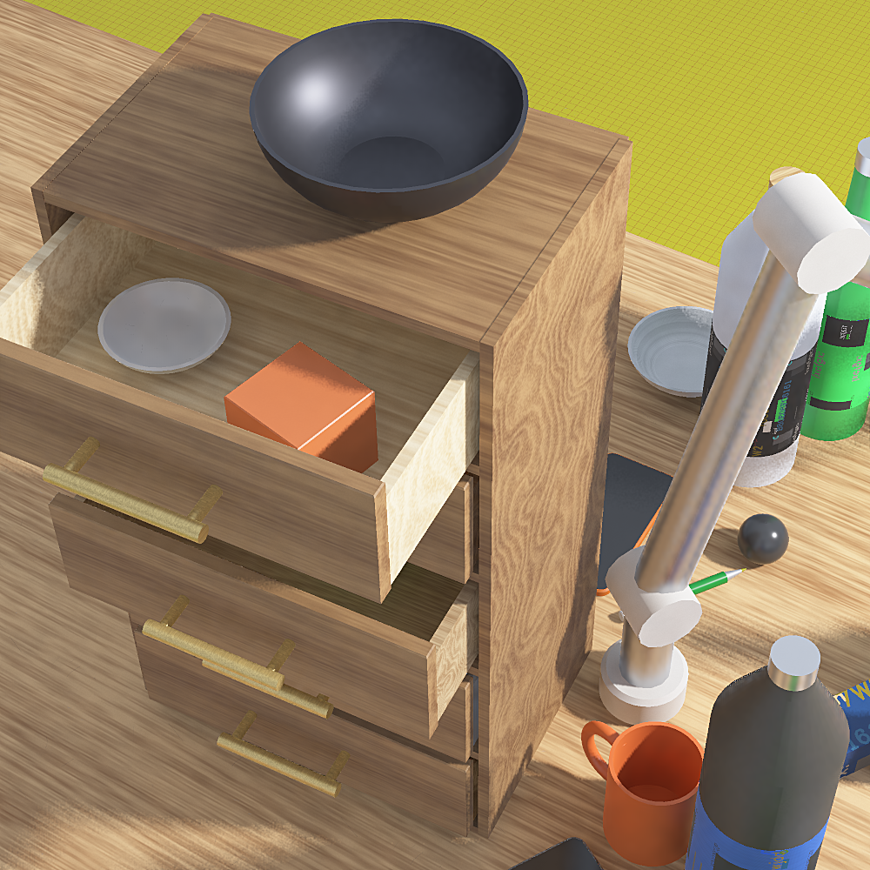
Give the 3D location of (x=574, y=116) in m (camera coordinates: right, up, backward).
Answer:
(0.238, 0.543, -3.165)

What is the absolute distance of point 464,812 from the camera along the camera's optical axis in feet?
4.45

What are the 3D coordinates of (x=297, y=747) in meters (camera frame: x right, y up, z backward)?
(-0.105, -0.237, -1.409)

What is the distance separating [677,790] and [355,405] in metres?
0.52

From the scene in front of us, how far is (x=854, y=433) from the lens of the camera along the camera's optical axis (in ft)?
5.45

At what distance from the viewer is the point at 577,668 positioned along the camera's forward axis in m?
1.48

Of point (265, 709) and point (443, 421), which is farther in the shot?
point (265, 709)

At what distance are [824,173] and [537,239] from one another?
6.884 feet

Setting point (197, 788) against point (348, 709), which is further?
point (197, 788)

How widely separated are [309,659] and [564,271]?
0.31 m

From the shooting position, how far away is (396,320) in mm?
1029

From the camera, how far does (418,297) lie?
3.388 ft

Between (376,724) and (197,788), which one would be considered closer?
(376,724)

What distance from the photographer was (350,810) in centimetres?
141.0

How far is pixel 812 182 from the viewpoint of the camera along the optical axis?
1155 millimetres

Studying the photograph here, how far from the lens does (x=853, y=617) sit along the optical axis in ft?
5.00

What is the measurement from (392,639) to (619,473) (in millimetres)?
524

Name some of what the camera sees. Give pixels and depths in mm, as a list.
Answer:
- bottle [769, 766]: 1148 mm
- bowl [389, 117]: 1129 mm
